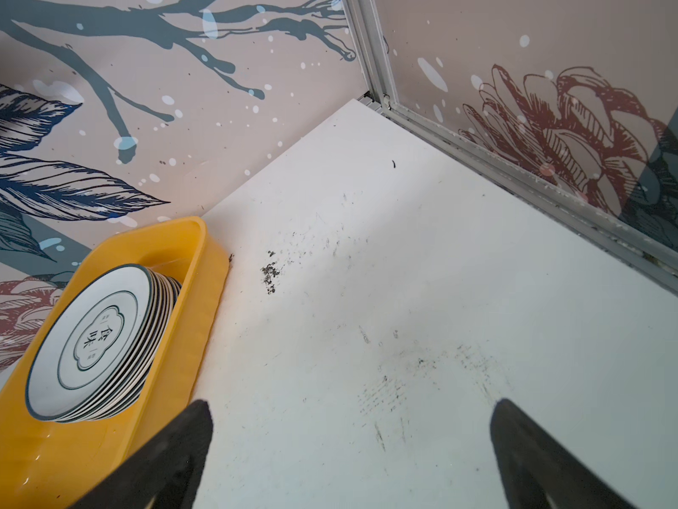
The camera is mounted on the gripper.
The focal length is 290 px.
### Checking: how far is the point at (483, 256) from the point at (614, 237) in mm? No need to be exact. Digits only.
146

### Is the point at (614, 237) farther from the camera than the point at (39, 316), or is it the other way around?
point at (39, 316)

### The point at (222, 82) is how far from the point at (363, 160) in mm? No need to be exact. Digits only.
247

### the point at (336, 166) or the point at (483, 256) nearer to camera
point at (483, 256)

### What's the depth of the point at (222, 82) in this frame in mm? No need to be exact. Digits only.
446

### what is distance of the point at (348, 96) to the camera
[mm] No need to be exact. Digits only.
543

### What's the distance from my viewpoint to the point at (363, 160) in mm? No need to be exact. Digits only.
434

